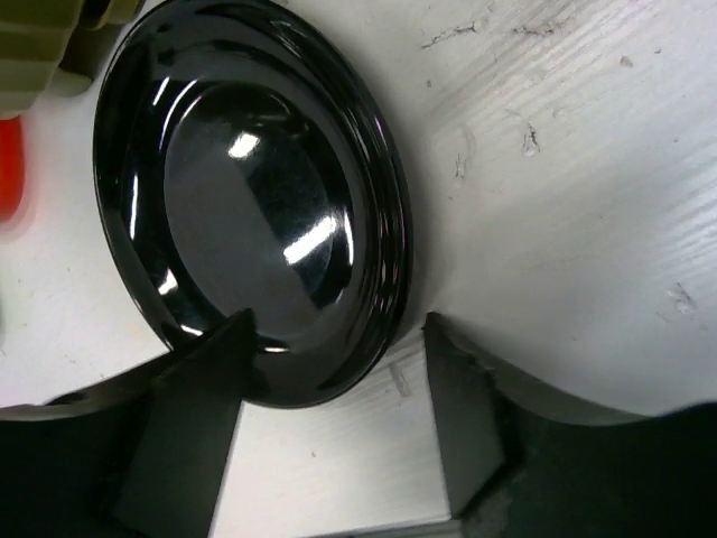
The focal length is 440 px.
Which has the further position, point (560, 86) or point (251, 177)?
point (251, 177)

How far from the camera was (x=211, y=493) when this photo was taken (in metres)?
0.11

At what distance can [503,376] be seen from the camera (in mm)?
93

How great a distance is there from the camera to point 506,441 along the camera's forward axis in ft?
0.24

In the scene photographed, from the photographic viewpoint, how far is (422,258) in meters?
0.14

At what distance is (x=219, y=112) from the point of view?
0.16 m

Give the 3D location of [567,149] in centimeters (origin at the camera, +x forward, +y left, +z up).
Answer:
(11.3, -5.4, 3.3)

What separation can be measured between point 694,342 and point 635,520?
8.8 centimetres

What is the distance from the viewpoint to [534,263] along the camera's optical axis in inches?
4.94

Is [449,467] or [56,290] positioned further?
[56,290]

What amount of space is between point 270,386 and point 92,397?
10.0 centimetres

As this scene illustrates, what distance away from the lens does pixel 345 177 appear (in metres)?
0.14

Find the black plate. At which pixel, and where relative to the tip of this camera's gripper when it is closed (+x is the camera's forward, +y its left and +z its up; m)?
(258, 213), offset (0.013, 0.031, 0.040)

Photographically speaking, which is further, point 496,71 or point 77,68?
point 77,68

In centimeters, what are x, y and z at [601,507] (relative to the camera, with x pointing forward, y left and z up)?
(5.3, -2.9, -2.8)

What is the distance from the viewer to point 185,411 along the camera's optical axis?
0.301 feet

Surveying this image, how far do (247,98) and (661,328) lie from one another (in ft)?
0.47

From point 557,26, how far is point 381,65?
0.05m
